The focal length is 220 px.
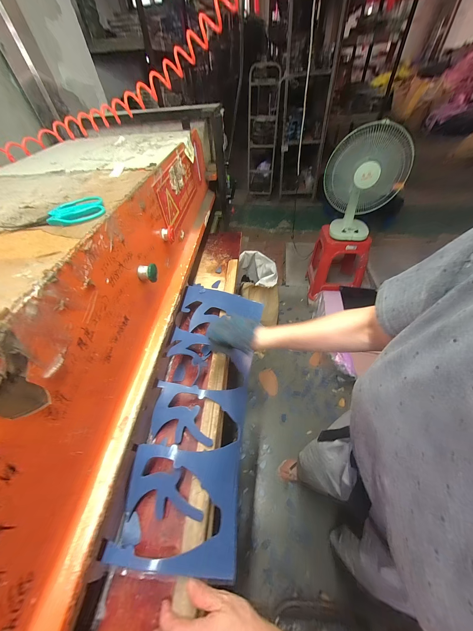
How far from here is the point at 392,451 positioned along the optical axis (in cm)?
21.7

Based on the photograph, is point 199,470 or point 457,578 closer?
point 457,578

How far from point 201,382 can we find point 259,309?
0.863 ft

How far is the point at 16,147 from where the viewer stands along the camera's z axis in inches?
31.56

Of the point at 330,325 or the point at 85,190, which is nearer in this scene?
the point at 330,325

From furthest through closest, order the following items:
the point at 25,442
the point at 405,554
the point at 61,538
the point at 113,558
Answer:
the point at 113,558, the point at 61,538, the point at 25,442, the point at 405,554

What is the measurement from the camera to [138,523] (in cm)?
34.9

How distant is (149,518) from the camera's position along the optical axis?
35.5cm

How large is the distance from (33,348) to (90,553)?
0.257 m

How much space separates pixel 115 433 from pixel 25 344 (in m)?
0.196

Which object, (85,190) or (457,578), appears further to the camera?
(85,190)

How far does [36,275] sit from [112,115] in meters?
0.939

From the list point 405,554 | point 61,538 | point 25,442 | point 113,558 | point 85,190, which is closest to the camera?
point 405,554

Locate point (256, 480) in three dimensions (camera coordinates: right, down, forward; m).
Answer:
(0.099, 0.811, 1.079)

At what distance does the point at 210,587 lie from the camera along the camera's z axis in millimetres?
290

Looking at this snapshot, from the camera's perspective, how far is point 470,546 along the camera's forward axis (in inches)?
5.85

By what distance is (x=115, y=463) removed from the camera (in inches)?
12.54

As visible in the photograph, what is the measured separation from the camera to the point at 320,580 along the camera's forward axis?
0.885 metres

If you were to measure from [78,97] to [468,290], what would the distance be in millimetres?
2176

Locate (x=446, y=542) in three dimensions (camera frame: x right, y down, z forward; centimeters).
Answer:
(15.5, 16.8, 16.2)

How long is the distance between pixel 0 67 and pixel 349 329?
5.991ft

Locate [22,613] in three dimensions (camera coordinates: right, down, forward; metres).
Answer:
(-0.205, 0.286, 0.210)

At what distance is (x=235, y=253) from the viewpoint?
0.850 m
